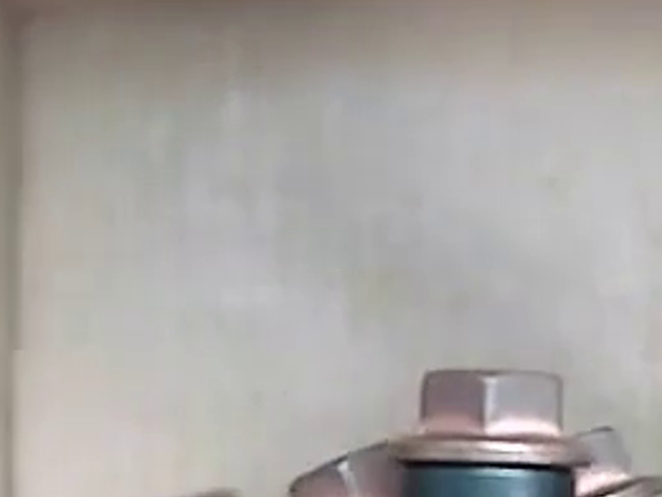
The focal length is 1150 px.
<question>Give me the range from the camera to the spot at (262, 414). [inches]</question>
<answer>6.4 inches, roughly.</answer>
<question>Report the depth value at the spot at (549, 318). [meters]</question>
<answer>I'd say 0.161 meters.</answer>
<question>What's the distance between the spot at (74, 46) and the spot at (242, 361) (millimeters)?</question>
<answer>The distance is about 52 millimeters.</answer>
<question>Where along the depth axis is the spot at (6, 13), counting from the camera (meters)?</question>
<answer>That's 0.178 meters.</answer>
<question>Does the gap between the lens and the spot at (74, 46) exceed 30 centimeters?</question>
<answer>No</answer>
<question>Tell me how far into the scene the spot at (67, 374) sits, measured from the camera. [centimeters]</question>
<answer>Roughly 16.6 centimeters.</answer>
